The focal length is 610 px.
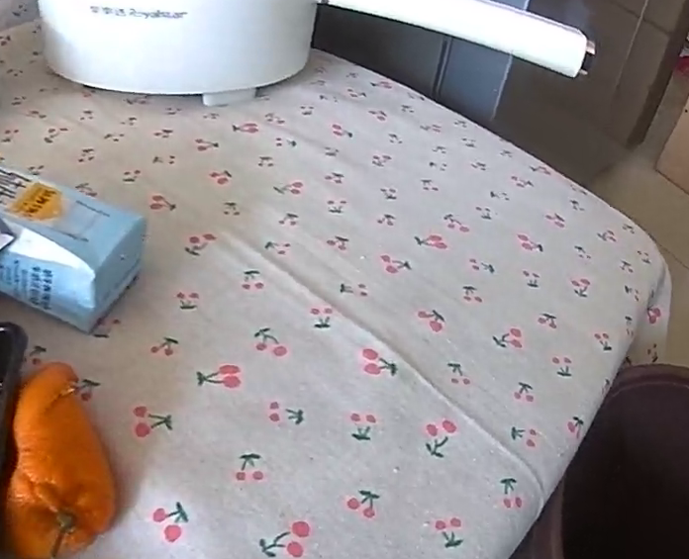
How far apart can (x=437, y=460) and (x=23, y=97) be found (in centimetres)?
38.6

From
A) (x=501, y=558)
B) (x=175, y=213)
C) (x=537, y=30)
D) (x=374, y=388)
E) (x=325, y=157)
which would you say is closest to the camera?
(x=501, y=558)

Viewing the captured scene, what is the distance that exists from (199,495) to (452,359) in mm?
131

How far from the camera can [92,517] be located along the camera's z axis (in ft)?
0.580

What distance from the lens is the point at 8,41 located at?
0.465 metres

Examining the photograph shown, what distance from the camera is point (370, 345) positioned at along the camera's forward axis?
26.6 cm

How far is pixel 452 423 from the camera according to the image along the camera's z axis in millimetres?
243

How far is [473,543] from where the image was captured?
20.3cm

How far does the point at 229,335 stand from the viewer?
10.12 inches

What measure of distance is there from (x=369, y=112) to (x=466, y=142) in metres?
0.075

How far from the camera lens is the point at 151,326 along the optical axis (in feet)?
0.828

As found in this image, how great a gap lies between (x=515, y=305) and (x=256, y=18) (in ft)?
0.830

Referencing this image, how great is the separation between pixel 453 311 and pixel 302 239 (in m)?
0.086

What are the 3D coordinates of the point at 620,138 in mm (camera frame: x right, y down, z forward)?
(529, -285, 1059)

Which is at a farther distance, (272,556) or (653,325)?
(653,325)

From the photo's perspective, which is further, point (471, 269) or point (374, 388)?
point (471, 269)

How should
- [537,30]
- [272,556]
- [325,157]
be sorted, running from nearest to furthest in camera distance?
[272,556]
[325,157]
[537,30]

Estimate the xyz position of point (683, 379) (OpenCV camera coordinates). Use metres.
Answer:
(0.225, 0.052, 0.351)

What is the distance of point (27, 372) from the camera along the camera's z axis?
22.1 centimetres

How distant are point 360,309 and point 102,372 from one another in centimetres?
12.0

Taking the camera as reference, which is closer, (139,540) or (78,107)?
(139,540)

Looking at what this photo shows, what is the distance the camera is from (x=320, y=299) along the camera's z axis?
0.284 metres

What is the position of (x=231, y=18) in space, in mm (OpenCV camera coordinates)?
(-67, -179, 380)
